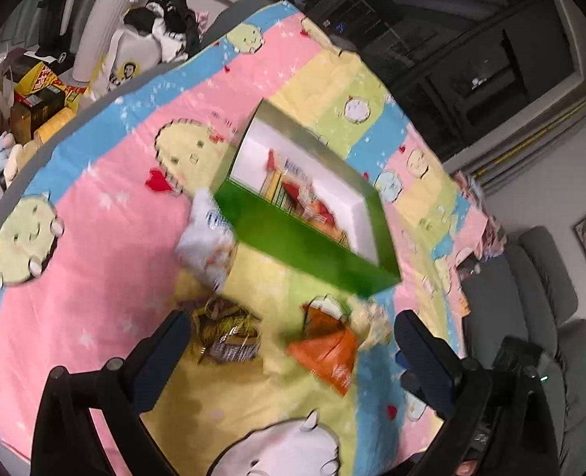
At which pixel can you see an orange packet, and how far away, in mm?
(327, 349), 206 mm

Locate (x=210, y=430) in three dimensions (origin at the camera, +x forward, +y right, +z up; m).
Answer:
(0.135, -0.064, -0.146)

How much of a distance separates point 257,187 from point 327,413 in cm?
28.7

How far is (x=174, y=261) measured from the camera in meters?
0.194

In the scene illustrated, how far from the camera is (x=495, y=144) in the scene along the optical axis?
1.095 m

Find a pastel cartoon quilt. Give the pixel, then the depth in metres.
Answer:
(108, 237), 0.152 metres

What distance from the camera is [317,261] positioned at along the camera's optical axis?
0.275 metres

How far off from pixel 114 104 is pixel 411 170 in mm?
753

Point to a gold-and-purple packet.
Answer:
(227,333)

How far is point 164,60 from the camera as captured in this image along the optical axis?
32.7cm

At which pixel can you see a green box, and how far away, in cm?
[311,237], 24.1 cm

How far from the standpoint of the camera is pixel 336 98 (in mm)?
519

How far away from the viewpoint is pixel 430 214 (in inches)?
28.83

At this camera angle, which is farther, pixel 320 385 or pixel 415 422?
pixel 415 422

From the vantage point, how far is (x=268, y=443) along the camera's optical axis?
153mm

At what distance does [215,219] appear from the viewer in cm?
19.1

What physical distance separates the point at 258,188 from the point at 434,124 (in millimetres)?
1501

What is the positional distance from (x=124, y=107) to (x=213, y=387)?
11.87 inches

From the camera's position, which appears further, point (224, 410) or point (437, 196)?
point (437, 196)

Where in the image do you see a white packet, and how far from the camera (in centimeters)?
(208, 241), 18.3 centimeters

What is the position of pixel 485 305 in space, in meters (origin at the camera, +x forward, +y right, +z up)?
(0.771, 0.823, -0.286)

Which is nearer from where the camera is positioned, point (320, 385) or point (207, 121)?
point (320, 385)
